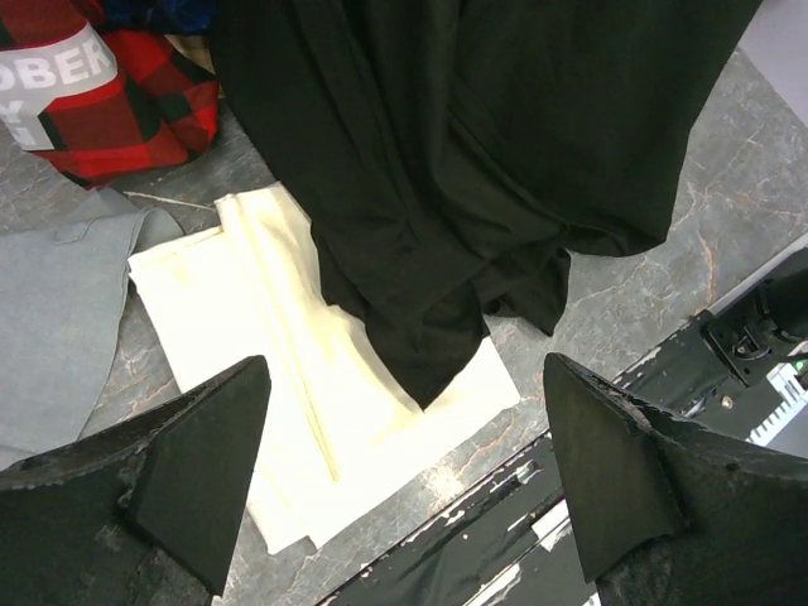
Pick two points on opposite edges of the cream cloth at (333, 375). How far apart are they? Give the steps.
Real size: about 25.1 cm
Endpoints: (219, 200), (404, 483)
Size in the image = sqrt((404 - 219)^2 + (483 - 200)^2) = 338 px
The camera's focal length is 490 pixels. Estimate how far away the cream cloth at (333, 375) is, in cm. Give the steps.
Depth = focal length * real size / size in the image = 490 * 25.1 / 338 = 36.4 cm
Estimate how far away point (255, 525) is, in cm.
32.7
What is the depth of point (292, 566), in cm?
32.5
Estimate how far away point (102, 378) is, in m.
0.333
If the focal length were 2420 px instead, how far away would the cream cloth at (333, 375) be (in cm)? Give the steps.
Depth = focal length * real size / size in the image = 2420 * 25.1 / 338 = 179.7 cm
